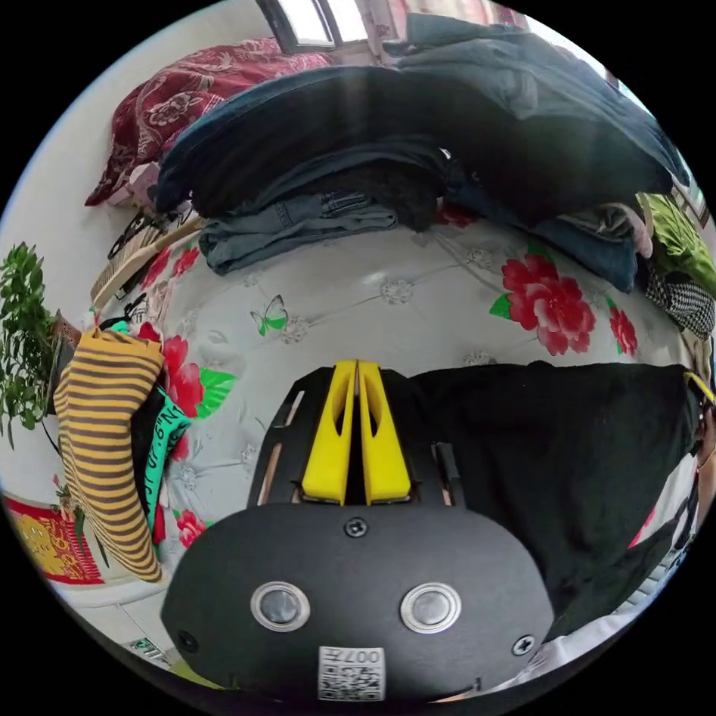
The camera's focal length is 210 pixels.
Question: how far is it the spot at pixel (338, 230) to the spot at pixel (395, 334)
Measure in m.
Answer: 0.202 m

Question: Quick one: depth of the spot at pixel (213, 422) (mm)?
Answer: About 256 mm.

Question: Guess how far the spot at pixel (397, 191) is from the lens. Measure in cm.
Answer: About 25.8 cm from the camera.

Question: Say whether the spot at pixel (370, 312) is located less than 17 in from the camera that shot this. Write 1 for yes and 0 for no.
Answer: 1

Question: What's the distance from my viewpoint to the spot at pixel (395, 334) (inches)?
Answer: 10.0 in.

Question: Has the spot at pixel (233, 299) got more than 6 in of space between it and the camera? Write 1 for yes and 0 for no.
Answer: 1

